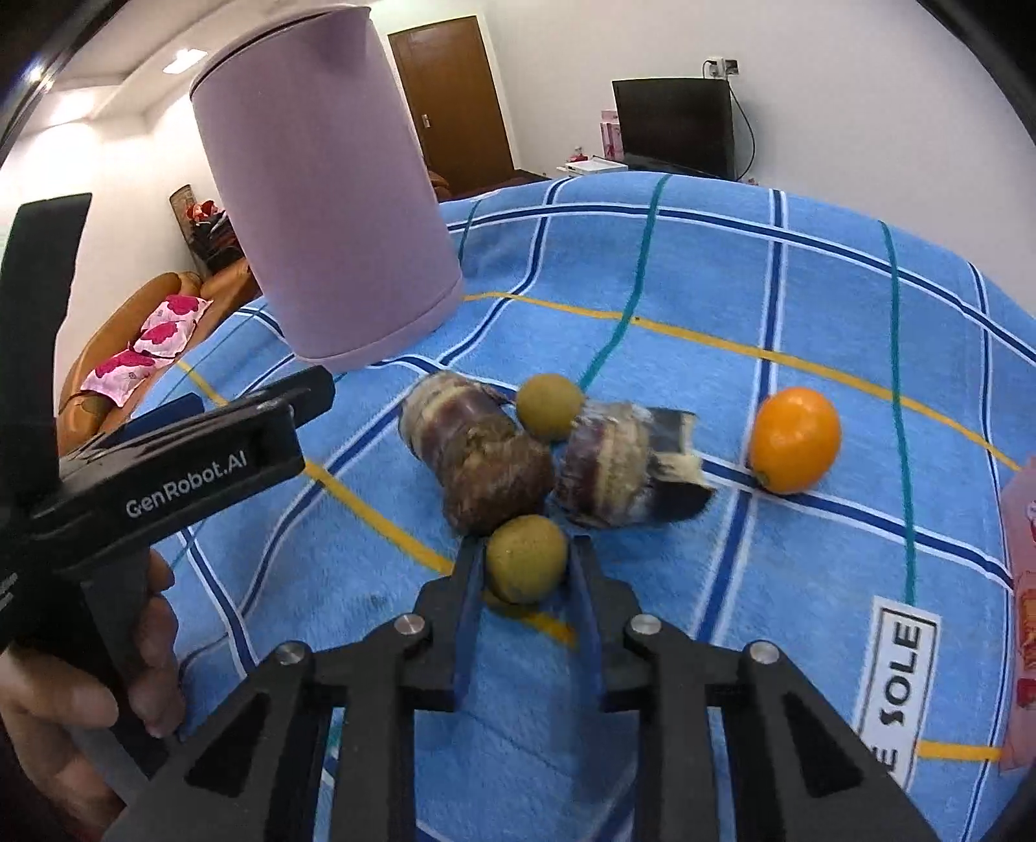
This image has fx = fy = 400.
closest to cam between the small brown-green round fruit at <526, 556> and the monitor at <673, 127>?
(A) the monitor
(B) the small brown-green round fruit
(B)
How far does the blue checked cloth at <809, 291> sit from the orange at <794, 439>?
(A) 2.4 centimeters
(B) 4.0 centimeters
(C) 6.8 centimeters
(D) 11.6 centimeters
(D)
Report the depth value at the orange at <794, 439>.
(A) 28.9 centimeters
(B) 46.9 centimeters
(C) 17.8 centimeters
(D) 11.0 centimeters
(D)
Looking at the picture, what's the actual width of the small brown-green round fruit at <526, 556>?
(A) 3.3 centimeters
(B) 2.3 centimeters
(B)
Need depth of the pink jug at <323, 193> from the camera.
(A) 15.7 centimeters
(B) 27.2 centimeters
(A)
